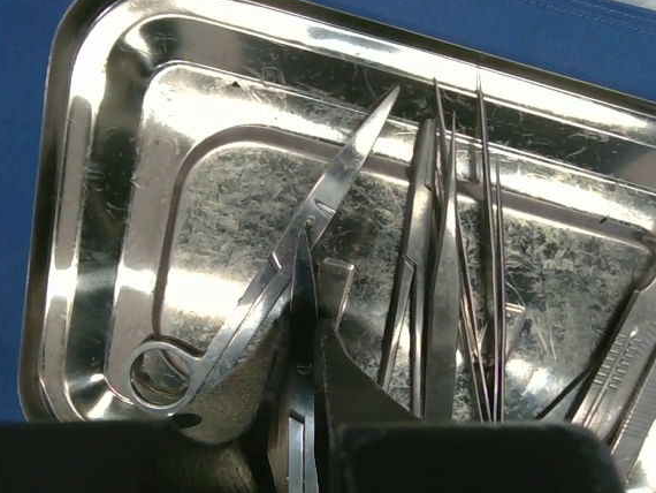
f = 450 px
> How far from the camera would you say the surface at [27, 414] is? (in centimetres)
15.3 cm.
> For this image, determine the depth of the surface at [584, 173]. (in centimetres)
14.0 cm.
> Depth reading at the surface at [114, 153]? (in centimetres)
14.0 cm.
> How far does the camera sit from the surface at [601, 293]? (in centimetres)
14.9 cm.
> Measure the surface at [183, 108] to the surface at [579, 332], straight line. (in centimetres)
15.0 cm.
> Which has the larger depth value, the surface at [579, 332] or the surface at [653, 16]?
The surface at [579, 332].
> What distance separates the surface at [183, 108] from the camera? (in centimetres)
13.8 cm.
